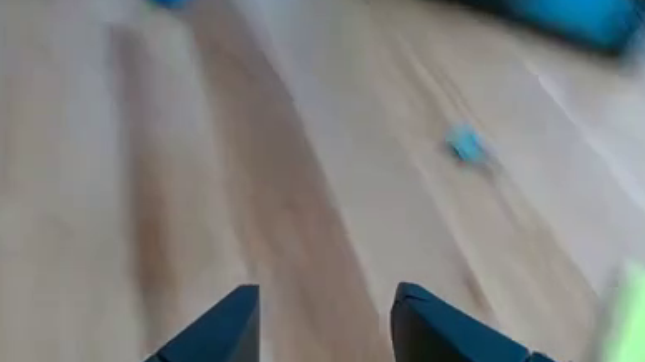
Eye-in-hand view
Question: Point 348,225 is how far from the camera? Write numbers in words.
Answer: Two hundred thirty millimetres.

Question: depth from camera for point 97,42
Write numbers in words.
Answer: Two hundred ninety-seven millimetres.

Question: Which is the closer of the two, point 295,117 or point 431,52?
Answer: Point 295,117.

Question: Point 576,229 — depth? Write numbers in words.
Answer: Two hundred thirty-nine millimetres.

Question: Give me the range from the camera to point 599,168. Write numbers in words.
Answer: Two hundred sixty-five millimetres.

